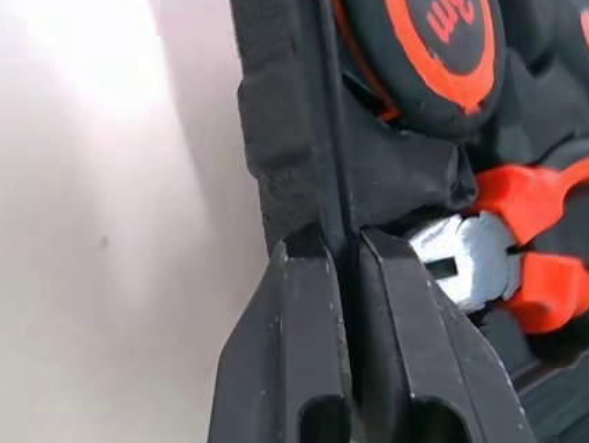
Of the spot at (51, 404) and the spot at (468, 292), the camera is farther from the spot at (468, 292).
From where the picture was taken, the spot at (72, 82) is about 13 cm away.
The spot at (75, 44) and the spot at (468, 292) sit about 11 cm from each other.
Along the camera's viewing axis, the spot at (552, 248) is 14 cm out.
Of the spot at (75, 44) and the spot at (512, 434), the lower depth value goes to the spot at (512, 434).
The image puts the spot at (103, 11) at a depth of 14 cm.
The straight-line distance between the spot at (103, 11) and the spot at (72, 82) is 3 cm.
